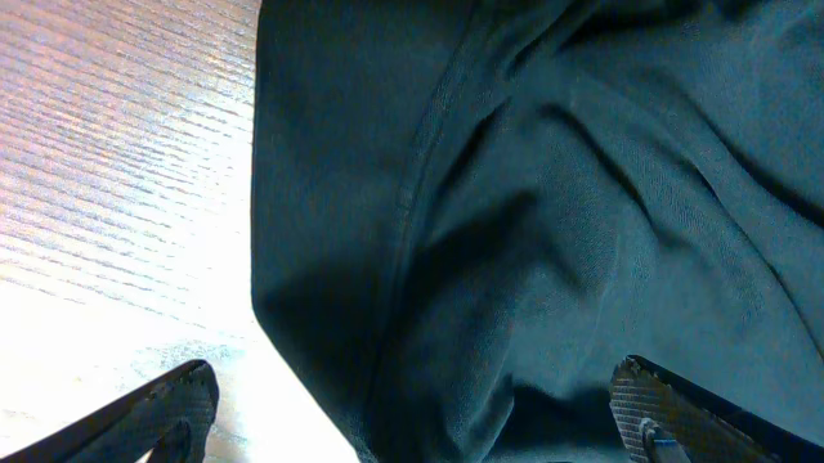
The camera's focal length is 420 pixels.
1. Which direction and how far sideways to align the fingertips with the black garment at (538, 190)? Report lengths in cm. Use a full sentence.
The left-right offset of the black garment at (538, 190) with respect to the end effector is 5 cm to the right.
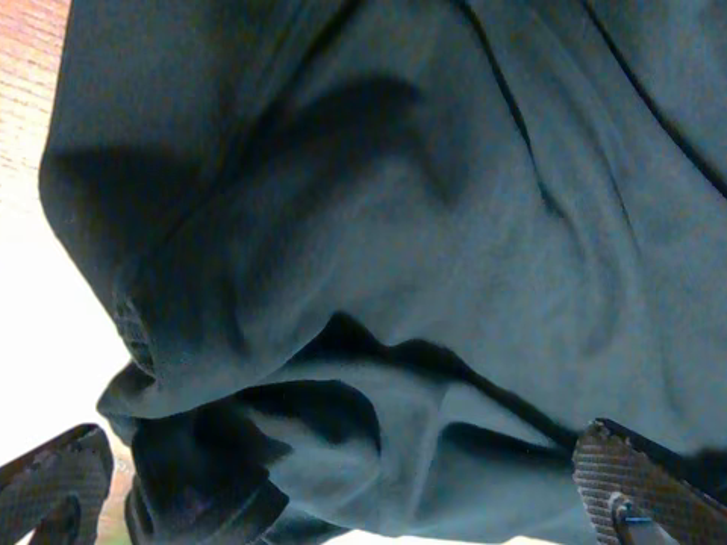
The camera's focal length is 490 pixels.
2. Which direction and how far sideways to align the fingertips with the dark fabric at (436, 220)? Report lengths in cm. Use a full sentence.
The left-right offset of the dark fabric at (436, 220) with respect to the end effector is 4 cm to the right.
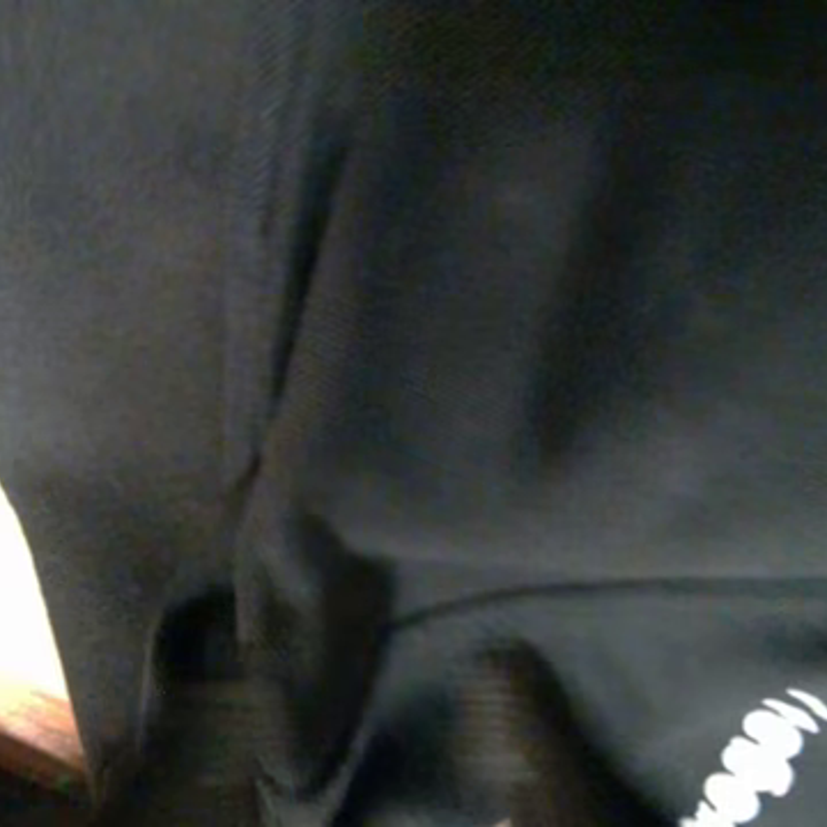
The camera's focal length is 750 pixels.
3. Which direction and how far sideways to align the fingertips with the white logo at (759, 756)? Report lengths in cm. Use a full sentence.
The left-right offset of the white logo at (759, 756) with respect to the end effector is 8 cm to the right.
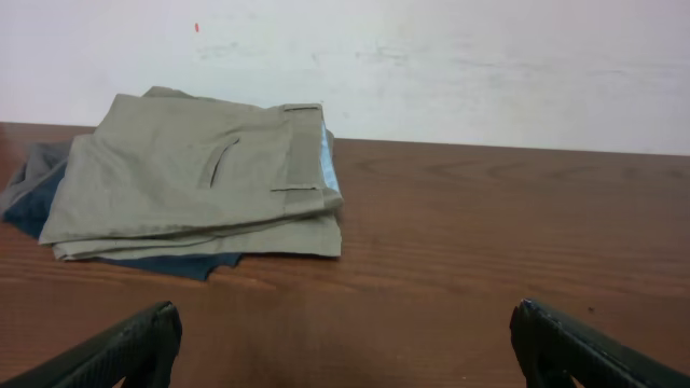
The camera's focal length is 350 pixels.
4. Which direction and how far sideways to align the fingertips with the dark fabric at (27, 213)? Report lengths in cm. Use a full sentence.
The left-right offset of the dark fabric at (27, 213) with respect to the end effector is 33 cm to the left.
